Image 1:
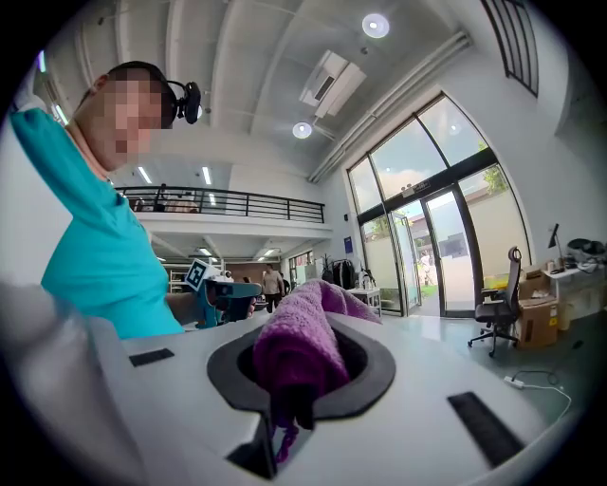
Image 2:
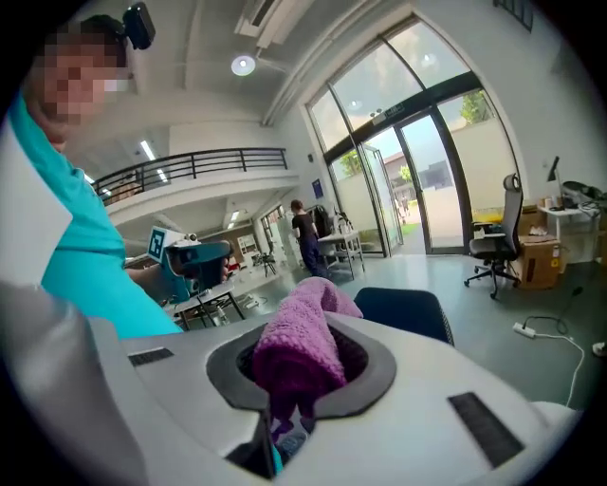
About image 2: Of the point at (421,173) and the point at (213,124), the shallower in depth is the point at (421,173).
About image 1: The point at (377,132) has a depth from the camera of 3.0 metres.
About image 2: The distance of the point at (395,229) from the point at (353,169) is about 1.7 metres.
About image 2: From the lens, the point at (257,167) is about 3.6 metres away.
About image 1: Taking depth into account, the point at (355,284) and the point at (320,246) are 2.2 metres apart.
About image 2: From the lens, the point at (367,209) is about 3.0 metres away.
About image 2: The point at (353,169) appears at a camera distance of 3.0 metres.
